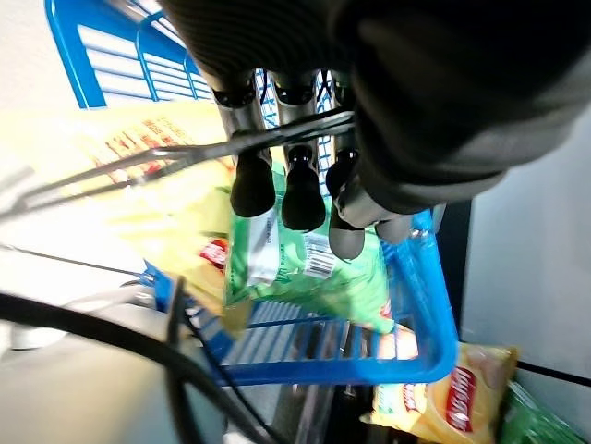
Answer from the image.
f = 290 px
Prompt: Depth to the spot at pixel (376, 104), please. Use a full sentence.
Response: Measured from the camera, the spot at pixel (376, 104) is 60 millimeters away.

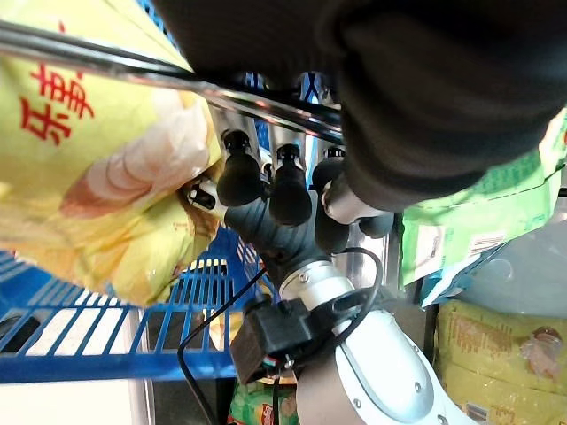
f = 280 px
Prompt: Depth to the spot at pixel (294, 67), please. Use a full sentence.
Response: Measured from the camera, the spot at pixel (294, 67) is 72 millimeters away.

